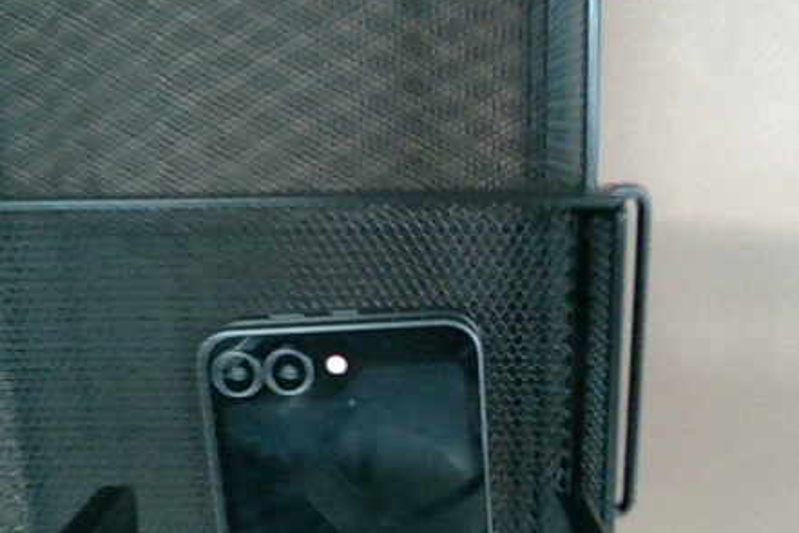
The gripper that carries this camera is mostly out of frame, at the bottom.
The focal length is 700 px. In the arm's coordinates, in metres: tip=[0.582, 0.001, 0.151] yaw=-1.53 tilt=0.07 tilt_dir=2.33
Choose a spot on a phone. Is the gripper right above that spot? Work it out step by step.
Phone: at (348, 426)
Spot straight below the gripper: (359, 459)
Gap right in the image: about -0.003 m
Gap up in the image: about 0.009 m
Image right, in the arm's axes = (cos(yaw), sin(yaw)) = (cos(-1.53), sin(-1.53)) = (0.041, -0.999)
Image up, in the arm's axes = (-sin(yaw), cos(yaw)) = (0.999, 0.041)
Move = gap right * image right + gap up * image up = -0.003 * (0.041, -0.999) + 0.009 * (0.999, 0.041) = (0.009, 0.003) m
New position = tip + move = (0.582, 0.001) + (0.009, 0.003) = (0.591, 0.004) m
Length of the move = sqrt(0.009^2 + 0.003^2) = 0.009 m
Lined up (within 0.02 m)? 0.009 < 0.02, so yes
